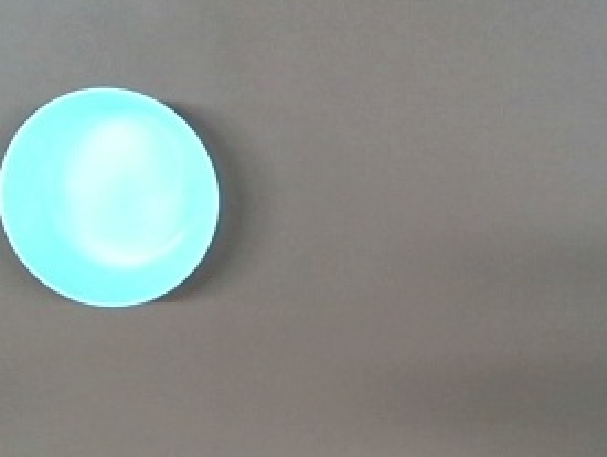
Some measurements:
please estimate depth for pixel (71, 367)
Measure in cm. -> 52.5 centimetres.
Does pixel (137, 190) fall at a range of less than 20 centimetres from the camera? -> no
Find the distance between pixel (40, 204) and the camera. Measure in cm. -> Approximately 49.1 centimetres.
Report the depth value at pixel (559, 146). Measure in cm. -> Somewhere near 50.5 centimetres.
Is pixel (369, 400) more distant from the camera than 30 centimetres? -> yes
